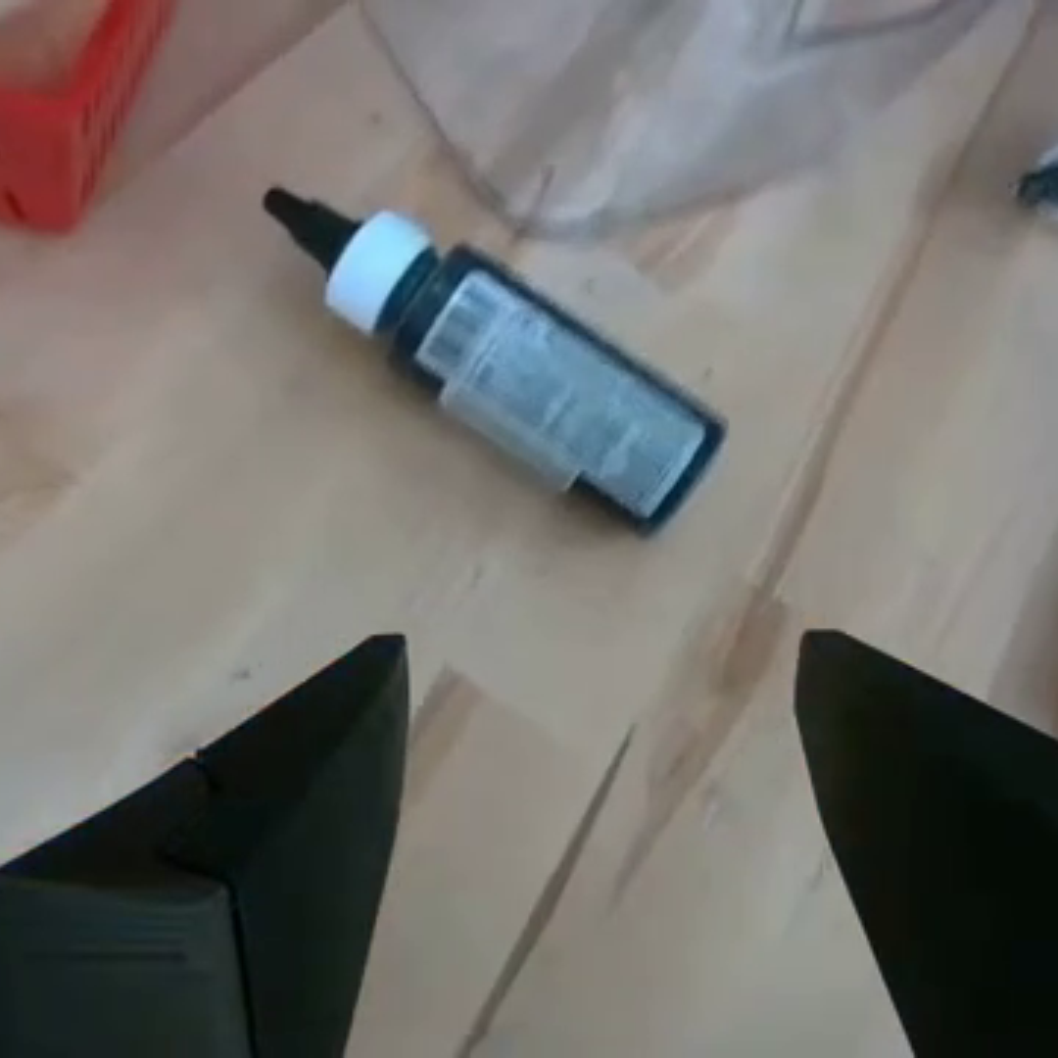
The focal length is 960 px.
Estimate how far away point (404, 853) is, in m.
0.20
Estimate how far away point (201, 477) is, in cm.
21.1
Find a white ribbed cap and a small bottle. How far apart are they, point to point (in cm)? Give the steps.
White ribbed cap: pixel (386, 245), depth ~ 21.5 cm
Small bottle: pixel (615, 436), depth ~ 21.2 cm
Difference across the image ~ 6.7 cm
Depth difference = 21.5 - 21.2 = 0.3 cm
Distance = sqrt(difference across the image**2 + depth difference**2) = sqrt(6.7**2 + 0.3**2) = 6.7 cm
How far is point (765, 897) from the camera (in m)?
0.21
